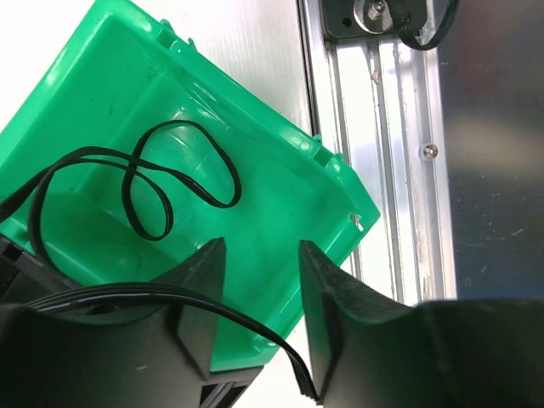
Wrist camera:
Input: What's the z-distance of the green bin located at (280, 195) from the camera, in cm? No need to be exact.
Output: 23 centimeters
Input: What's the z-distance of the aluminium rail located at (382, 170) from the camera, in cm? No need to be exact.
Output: 23 centimeters
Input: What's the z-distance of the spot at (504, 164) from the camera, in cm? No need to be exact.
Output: 23 centimeters
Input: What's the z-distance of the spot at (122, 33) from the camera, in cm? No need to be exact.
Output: 16 centimeters
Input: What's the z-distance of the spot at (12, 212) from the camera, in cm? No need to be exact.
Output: 15 centimeters
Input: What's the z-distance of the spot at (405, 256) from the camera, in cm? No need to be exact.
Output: 24 centimeters
